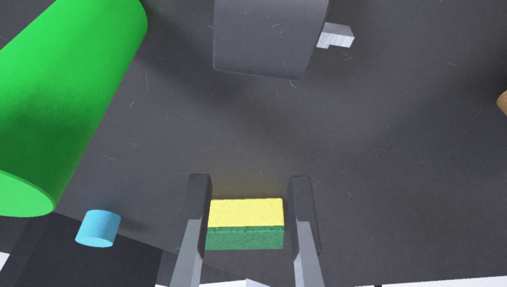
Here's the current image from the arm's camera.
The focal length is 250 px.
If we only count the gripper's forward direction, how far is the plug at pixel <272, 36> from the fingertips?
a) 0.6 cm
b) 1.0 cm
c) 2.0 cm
c) 2.0 cm
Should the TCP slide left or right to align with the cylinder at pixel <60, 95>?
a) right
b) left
b) left
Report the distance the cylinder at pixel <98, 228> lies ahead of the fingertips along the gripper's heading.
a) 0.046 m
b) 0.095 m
a) 0.046 m
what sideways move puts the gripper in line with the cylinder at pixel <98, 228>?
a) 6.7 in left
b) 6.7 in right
a) 6.7 in left
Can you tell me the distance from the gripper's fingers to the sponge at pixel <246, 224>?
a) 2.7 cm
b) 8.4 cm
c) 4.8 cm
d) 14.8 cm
d) 14.8 cm
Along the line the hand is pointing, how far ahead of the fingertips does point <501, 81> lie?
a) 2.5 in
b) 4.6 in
a) 2.5 in
